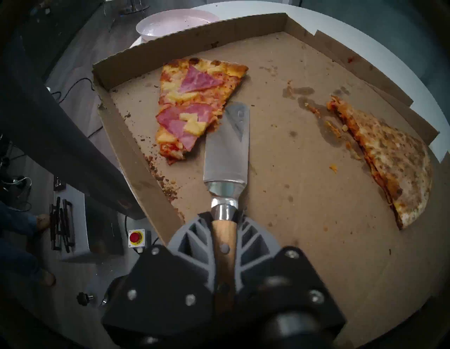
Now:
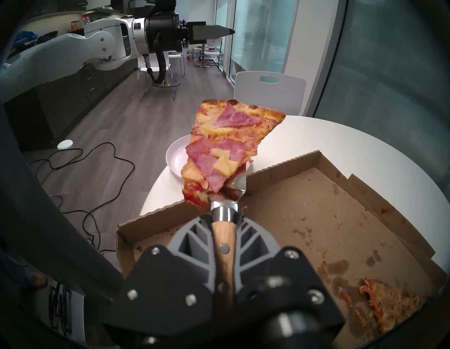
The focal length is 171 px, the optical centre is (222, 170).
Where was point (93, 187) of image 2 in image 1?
[78, 122]
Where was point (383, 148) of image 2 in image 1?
[359, 34]
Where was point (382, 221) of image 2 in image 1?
[350, 70]
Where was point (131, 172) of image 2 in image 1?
hidden
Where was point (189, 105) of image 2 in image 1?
hidden
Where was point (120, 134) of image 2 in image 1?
hidden
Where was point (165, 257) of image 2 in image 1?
on the gripper
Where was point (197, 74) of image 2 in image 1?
out of view
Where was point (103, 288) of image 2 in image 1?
[98, 177]
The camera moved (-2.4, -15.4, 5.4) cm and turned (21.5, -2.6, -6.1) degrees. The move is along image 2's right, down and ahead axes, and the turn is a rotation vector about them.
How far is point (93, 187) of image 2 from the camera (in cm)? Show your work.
Match in image 1: (78, 122)
Lens distortion: too large to triangulate
Estimated depth ≈ 126.1 cm
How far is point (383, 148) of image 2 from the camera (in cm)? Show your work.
Match in image 1: (359, 34)
Lens distortion: too large to triangulate
Estimated depth ≈ 51.5 cm
